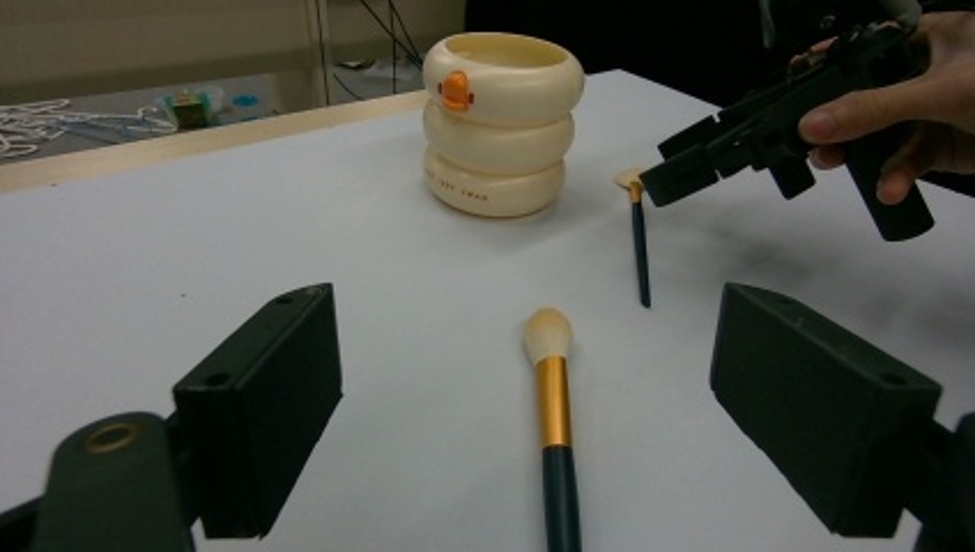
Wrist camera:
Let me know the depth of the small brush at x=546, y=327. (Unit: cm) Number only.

24

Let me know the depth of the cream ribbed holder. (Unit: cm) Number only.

28

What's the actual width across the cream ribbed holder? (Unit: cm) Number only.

10

